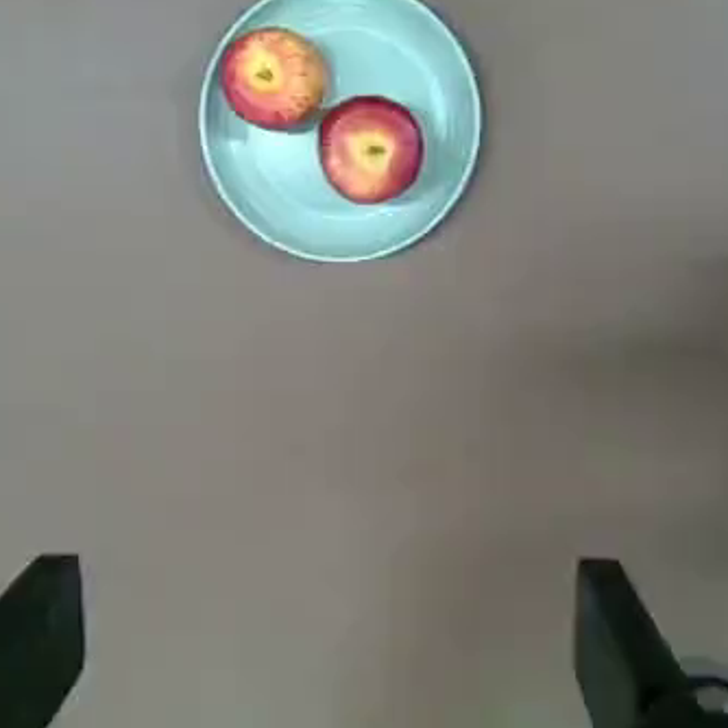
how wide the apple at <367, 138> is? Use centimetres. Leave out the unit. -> 6.9
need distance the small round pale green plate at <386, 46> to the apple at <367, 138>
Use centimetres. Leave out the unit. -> 8.6
